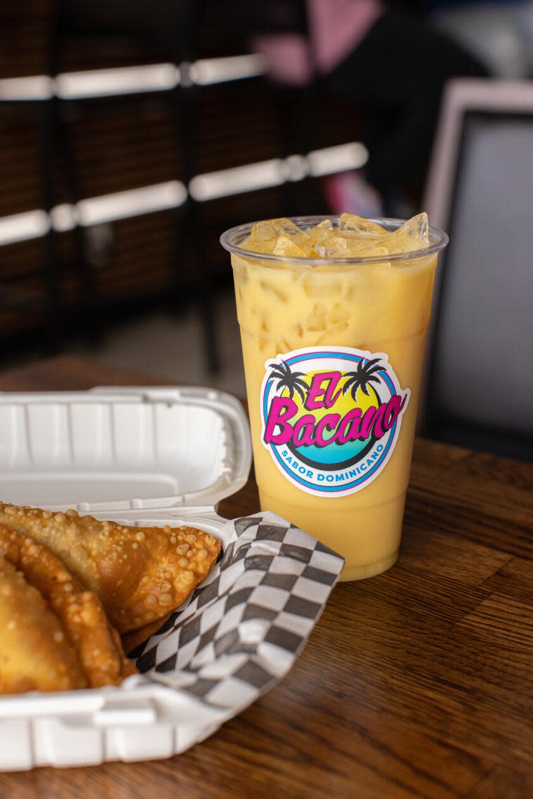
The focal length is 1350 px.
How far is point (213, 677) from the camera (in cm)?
48.5
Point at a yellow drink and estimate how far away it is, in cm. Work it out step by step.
Pixel: (335, 392)
Edges: (316, 220), (348, 578)
Size in the image = √((348 - 316)² + (578 - 220)²) = 359 px
True size ≈ 15.4 cm
Distance from the camera = focal length × true size / size in the image = 1350 × 15.4 / 359 = 57.9 cm
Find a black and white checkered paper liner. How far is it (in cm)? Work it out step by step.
Pixel: (244, 614)
Edges: (181, 690), (311, 538)
Size in the image = √((311 - 181)² + (690 - 538)²) = 200 px
True size ≈ 7.8 cm
Distance from the camera = focal length × true size / size in the image = 1350 × 7.8 / 200 = 52.6 cm
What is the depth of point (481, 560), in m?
0.628
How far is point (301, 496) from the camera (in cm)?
59.8
